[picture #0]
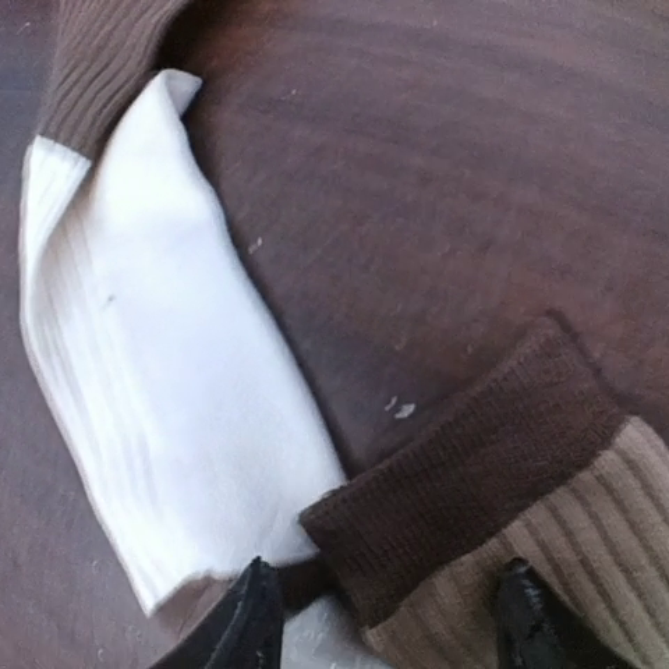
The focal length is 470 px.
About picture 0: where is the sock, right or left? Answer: right
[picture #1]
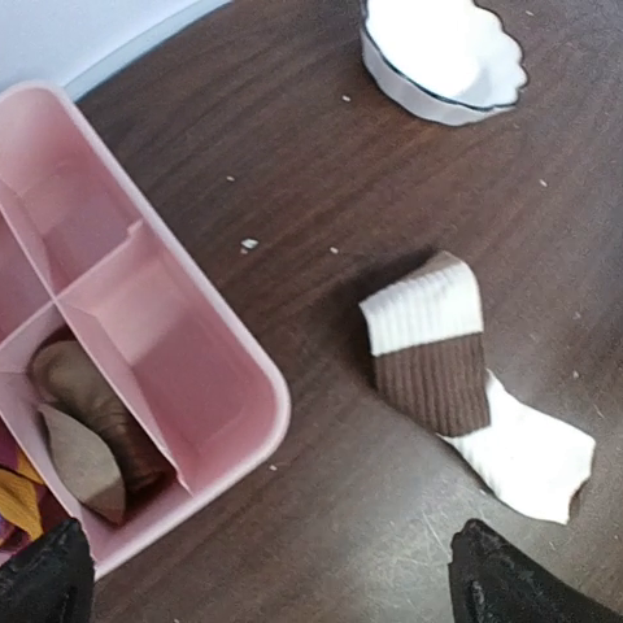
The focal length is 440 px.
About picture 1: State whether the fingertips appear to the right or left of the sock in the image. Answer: left
